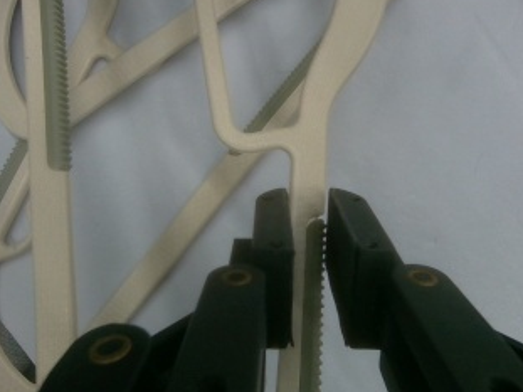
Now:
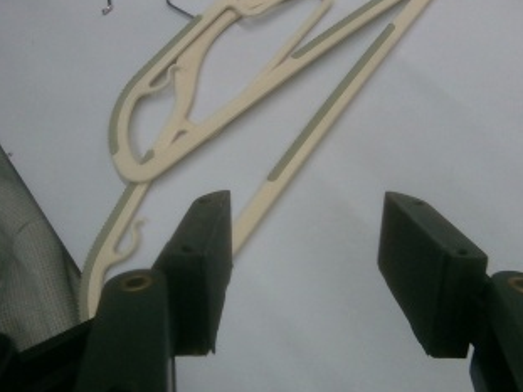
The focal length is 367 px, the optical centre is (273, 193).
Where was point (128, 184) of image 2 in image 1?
[17, 140]
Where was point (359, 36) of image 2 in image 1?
out of view
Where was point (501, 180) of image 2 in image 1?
out of view
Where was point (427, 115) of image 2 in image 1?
[461, 68]
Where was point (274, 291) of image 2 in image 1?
hidden
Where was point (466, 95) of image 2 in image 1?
[519, 41]
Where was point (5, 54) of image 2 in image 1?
out of view
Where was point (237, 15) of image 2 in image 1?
out of view
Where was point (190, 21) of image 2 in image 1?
out of view
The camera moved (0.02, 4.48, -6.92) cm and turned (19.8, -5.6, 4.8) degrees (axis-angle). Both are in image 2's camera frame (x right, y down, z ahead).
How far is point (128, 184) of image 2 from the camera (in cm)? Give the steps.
In image 1: (17, 140)
Lens distortion: small
Corrected for the turn = (17, 140) rotated by (-19.8, 5.6, -4.8) degrees = (65, 287)
Shift in y = 287 − 184 = 103 px
Pixels from centre = 287 − 193 = 94 px
Depth = (focal length × move down − pixels from centre × move ahead) / shift = (367 × 4.48 − 94 × (-6.92)) / 103 = (1644.16 − (-650.48)) / 103 = 2294.64 / 103 = 22.3 cm
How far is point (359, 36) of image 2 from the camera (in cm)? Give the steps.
In image 1: out of view, so can't triangulate
Estimated depth ≈ 26.6 cm
